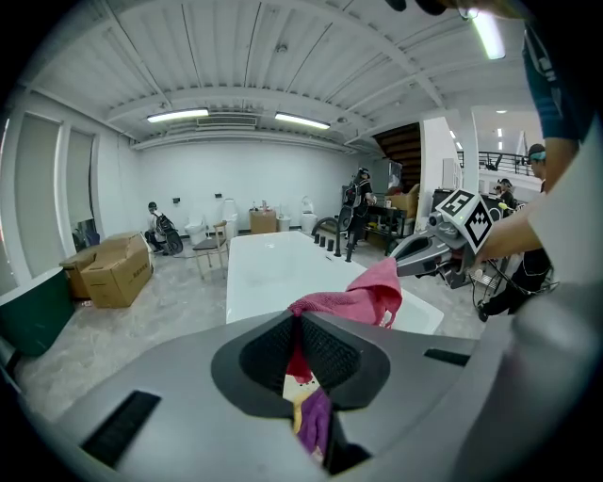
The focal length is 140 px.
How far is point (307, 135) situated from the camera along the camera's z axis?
3819 mm

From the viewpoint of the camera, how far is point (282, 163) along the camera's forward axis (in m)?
3.921

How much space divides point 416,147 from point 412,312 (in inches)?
170.08

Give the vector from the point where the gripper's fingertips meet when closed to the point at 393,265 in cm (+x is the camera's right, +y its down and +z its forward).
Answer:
(13.9, -1.5, 8.7)

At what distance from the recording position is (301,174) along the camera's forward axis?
422.1cm

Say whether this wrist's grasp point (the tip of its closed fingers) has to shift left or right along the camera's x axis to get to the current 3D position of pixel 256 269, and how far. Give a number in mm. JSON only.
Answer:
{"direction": "left", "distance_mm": 457}

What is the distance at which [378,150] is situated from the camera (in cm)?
413.7

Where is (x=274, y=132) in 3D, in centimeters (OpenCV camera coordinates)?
(-69.6, -306.8, 343.1)

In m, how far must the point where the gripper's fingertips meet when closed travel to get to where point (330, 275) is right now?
0.962

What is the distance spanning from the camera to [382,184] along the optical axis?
10.472 feet

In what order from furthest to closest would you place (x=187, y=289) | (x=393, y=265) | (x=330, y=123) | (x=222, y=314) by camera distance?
(x=330, y=123)
(x=187, y=289)
(x=222, y=314)
(x=393, y=265)

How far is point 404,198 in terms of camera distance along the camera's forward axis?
2.435 m

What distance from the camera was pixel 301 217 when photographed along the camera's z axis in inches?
175.58

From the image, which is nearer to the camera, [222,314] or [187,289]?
[222,314]

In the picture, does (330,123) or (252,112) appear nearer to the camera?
(252,112)

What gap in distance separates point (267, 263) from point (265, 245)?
7.67 inches

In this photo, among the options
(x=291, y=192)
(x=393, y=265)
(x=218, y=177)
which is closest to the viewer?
(x=393, y=265)

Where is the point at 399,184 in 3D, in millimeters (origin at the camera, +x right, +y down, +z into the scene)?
(2606, -1476, 3134)

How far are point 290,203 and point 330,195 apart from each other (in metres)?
1.479

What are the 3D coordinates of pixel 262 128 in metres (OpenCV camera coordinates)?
(-1.073, -3.267, 3.449)

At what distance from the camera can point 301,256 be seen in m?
1.391

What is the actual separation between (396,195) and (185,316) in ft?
12.953

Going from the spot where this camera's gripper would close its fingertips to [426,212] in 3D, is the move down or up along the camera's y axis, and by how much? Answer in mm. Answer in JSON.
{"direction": "up", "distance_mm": 616}

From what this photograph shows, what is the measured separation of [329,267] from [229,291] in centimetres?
69.9

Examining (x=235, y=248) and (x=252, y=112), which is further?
(x=252, y=112)

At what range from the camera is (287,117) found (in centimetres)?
236.1

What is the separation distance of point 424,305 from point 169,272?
287.1 cm
